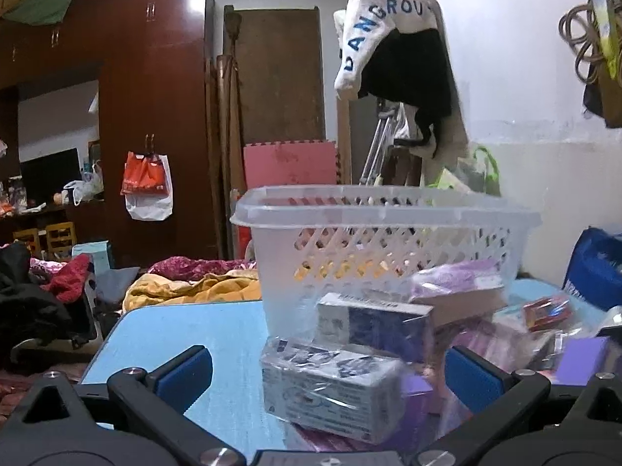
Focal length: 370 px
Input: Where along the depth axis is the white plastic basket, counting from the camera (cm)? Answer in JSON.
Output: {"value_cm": 28.3}
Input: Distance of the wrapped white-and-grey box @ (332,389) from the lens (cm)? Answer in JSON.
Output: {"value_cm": 15.3}
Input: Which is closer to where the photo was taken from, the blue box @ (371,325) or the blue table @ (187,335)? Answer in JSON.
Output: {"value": "blue box"}
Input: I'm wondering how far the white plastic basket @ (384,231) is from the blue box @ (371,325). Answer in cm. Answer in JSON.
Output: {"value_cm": 9.0}
